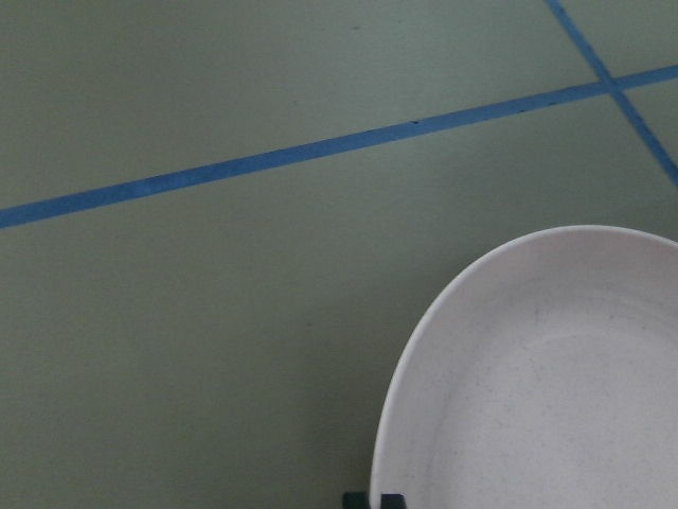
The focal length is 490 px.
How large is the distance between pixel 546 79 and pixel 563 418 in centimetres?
20.2

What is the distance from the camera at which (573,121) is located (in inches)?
11.37

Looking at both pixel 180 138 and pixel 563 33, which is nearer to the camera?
pixel 180 138

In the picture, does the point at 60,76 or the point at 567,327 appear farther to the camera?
the point at 60,76

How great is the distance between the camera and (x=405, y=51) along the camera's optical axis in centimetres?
29.6

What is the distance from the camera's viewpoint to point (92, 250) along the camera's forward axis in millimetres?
219

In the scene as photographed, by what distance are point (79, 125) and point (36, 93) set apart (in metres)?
0.031

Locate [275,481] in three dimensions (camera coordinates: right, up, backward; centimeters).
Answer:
(-2.4, -8.6, -18.9)

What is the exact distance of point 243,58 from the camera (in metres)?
0.278

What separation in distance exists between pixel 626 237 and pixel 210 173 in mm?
193

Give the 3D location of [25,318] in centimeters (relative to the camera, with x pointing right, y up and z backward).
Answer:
(-13.0, -2.5, -20.3)

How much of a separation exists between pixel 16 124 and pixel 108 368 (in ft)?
0.444

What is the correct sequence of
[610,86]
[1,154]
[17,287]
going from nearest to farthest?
[17,287] → [1,154] → [610,86]

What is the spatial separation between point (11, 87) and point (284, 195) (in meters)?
0.152

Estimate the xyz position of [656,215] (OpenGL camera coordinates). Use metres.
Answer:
(0.173, 0.023, -0.268)

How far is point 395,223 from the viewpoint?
245 mm

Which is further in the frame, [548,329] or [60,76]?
[60,76]

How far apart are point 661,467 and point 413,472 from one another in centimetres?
11.4

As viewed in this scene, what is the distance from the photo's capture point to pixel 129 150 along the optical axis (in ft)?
0.799

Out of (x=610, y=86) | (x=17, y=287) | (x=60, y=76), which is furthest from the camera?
(x=610, y=86)

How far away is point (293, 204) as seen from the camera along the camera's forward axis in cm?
24.2

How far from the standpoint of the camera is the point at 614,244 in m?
0.213

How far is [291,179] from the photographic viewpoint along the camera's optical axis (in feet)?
0.813
